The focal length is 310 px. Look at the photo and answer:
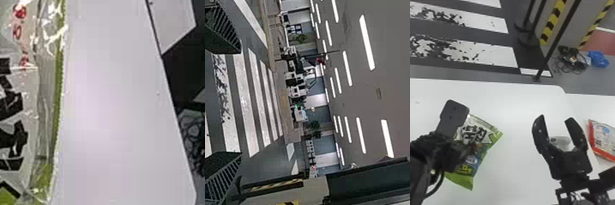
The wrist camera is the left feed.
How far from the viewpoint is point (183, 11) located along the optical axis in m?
2.042

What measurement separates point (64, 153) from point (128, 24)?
0.230m

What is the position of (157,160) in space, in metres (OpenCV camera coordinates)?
(0.099, 0.110, 0.638)

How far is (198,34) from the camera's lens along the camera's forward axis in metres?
2.212

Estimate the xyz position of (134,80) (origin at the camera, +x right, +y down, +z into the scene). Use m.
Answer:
(0.050, -0.038, 0.550)

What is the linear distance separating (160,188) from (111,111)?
0.230 metres

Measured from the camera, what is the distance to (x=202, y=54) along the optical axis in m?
2.291

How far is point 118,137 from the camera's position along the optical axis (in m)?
0.544

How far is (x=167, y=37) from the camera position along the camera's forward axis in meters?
1.962

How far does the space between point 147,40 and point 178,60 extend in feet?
5.184

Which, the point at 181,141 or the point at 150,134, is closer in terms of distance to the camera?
the point at 150,134

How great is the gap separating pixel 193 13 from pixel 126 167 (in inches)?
69.77

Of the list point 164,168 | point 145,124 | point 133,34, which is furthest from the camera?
point 164,168

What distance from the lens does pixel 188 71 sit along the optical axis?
219.5cm

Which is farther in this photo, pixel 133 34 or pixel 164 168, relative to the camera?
pixel 164 168

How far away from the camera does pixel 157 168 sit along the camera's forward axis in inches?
25.32

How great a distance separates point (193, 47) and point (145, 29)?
5.660ft

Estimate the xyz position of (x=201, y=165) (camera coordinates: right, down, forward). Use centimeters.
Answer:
(67.6, 45.1, 245.0)

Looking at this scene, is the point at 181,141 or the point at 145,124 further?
the point at 181,141

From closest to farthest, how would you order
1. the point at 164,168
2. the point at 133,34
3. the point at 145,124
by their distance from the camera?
the point at 133,34 → the point at 145,124 → the point at 164,168

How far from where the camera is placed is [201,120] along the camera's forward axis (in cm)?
237.8

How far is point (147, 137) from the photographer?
0.602m

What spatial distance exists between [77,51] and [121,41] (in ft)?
0.308
